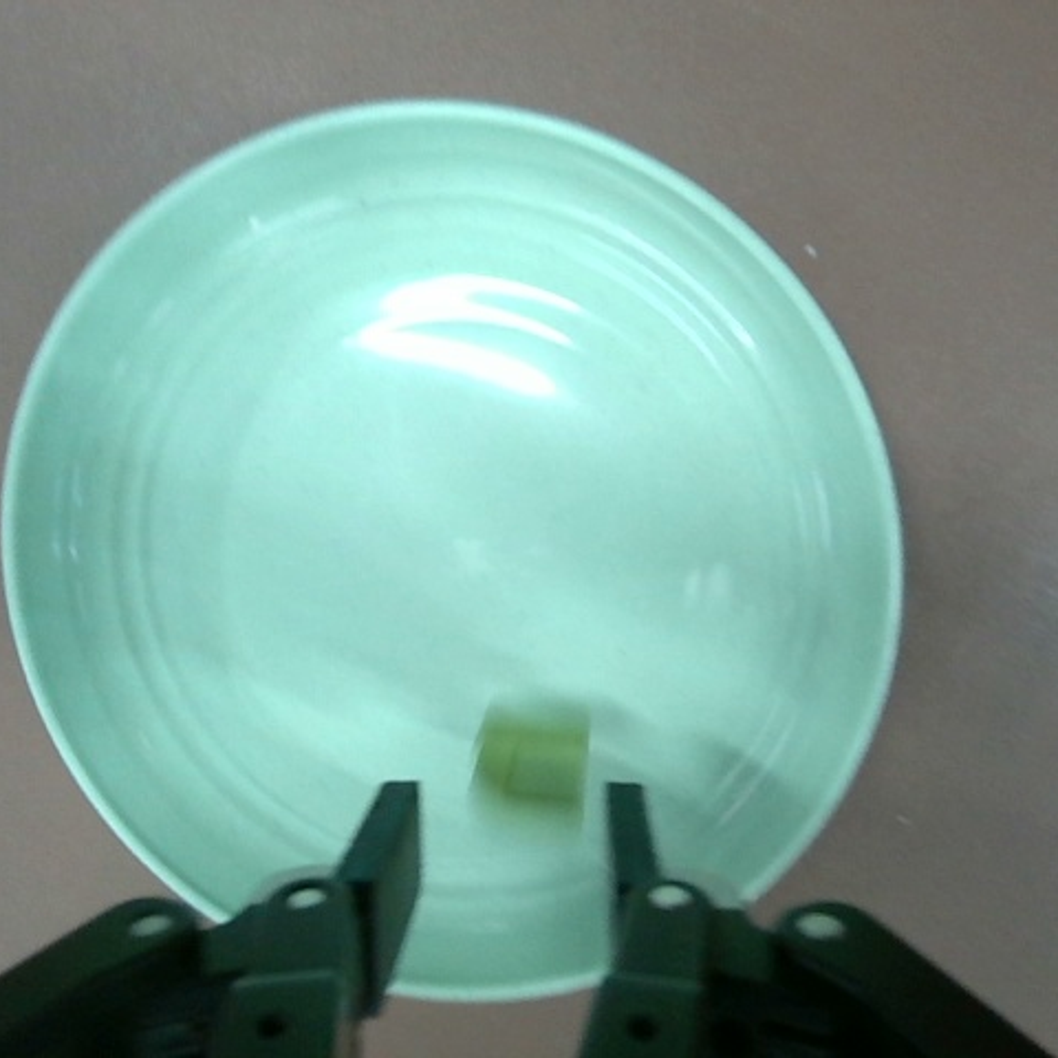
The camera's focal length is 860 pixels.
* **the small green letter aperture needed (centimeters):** 2.6
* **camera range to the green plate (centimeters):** 20.2
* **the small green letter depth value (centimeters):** 20.4
